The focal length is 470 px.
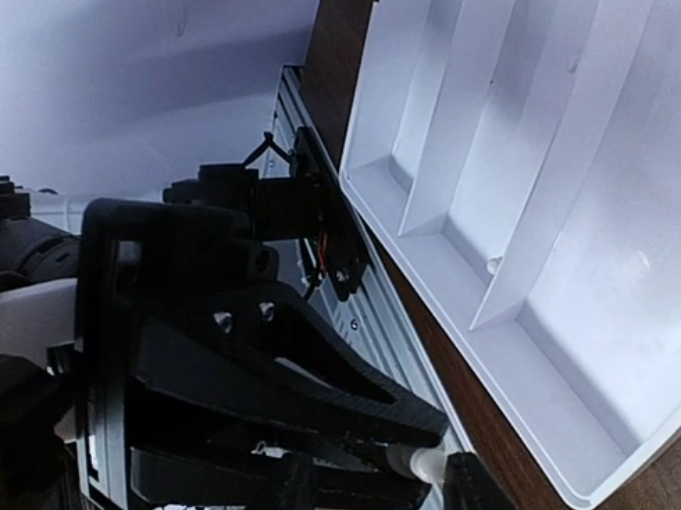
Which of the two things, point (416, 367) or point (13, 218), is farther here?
point (416, 367)

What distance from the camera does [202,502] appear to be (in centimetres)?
11.2

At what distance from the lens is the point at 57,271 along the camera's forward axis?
0.143m

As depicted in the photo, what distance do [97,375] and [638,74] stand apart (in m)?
0.213

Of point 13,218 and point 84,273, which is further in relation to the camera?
point 13,218

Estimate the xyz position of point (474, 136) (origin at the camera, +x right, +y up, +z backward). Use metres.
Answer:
(0.075, 0.066, -0.250)

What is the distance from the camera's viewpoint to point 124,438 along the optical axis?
11.2cm

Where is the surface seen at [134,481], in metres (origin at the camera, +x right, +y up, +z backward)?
(-0.058, -0.063, -0.113)

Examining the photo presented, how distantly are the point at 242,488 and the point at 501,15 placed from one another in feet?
0.756

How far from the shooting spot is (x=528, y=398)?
0.640ft

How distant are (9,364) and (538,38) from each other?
0.236 meters

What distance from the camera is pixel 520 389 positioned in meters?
0.199

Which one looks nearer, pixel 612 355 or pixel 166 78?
pixel 612 355

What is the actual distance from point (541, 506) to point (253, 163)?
0.568m

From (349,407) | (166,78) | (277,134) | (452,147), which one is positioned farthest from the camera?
(277,134)

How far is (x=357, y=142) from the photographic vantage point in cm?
31.8

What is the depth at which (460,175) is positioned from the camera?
10.43 inches

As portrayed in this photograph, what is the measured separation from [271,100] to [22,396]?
0.578m

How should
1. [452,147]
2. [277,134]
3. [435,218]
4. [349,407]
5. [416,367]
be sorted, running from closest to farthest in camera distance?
[349,407]
[452,147]
[435,218]
[416,367]
[277,134]

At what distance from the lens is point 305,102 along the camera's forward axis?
1.687ft

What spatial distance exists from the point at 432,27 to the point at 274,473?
27.4cm

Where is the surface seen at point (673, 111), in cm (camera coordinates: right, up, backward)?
(12.2, 5.1, -13.8)

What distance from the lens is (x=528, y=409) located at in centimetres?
19.1
